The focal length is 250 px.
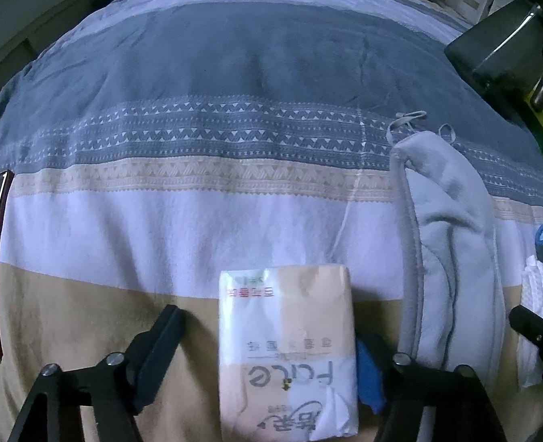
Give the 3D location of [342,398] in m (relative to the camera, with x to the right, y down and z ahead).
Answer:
(0.026, 0.060, 0.067)

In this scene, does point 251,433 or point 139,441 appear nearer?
point 139,441

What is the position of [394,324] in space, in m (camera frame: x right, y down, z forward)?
(0.057, 0.045, 0.097)

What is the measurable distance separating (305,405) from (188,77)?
0.671ft

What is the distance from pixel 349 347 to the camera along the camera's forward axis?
0.076m

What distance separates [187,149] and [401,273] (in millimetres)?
126

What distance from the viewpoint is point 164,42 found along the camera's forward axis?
0.620 feet

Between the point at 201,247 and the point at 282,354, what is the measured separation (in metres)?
0.058

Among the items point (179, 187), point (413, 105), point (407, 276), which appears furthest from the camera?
point (413, 105)

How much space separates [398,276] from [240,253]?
0.075 m

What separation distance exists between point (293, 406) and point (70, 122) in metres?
0.232

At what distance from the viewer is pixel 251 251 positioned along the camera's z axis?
0.351 ft

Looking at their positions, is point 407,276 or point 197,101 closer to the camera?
point 407,276

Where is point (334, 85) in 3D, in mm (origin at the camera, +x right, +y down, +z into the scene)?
(47, -100, 160)

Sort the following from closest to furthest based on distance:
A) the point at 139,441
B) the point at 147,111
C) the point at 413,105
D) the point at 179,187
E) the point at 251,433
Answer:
1. the point at 139,441
2. the point at 251,433
3. the point at 179,187
4. the point at 147,111
5. the point at 413,105

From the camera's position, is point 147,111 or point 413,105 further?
point 413,105

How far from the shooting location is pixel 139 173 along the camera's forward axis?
119mm

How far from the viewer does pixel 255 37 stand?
191 millimetres

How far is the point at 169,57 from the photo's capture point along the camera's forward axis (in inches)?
6.78

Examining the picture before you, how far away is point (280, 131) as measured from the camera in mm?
135

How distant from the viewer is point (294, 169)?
125 millimetres

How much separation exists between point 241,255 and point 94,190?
92 mm

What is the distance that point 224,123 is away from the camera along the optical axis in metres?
0.135
